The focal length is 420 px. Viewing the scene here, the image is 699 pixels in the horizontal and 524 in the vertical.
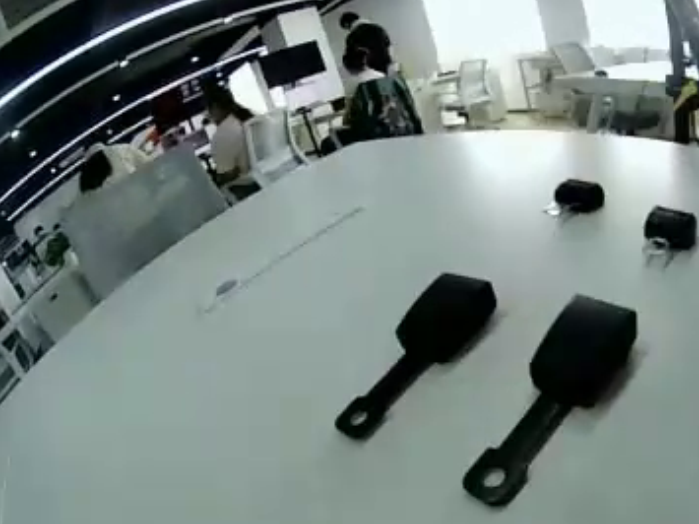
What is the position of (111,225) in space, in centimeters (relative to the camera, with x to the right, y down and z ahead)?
(-65.7, -13.6, 102.1)

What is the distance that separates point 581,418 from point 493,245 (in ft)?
0.708

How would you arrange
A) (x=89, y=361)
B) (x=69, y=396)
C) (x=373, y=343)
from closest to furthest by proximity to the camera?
(x=373, y=343)
(x=69, y=396)
(x=89, y=361)

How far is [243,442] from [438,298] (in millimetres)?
179

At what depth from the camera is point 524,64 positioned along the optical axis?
3.558 metres

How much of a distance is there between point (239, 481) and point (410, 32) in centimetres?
491.2

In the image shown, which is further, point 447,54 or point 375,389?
point 447,54

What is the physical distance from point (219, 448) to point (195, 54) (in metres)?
5.969

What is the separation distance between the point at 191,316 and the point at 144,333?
0.098 metres

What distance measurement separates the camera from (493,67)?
12.716 ft

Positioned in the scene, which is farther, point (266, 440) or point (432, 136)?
point (432, 136)

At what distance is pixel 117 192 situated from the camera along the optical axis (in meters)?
1.054

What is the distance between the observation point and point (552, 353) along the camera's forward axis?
0.216 metres

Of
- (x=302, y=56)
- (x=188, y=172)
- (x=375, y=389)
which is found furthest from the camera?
(x=302, y=56)

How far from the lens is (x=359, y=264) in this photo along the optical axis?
44.2cm

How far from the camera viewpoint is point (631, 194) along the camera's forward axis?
0.383 m

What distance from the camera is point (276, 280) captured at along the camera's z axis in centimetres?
49.1

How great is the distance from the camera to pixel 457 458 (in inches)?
8.01

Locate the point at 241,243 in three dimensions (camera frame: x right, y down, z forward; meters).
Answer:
(-0.179, -0.036, 0.680)

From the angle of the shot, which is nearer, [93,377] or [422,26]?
[93,377]

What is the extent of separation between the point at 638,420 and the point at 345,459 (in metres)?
0.175

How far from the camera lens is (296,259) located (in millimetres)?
523

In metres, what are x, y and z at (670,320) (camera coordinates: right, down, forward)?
(0.216, 0.028, 0.221)
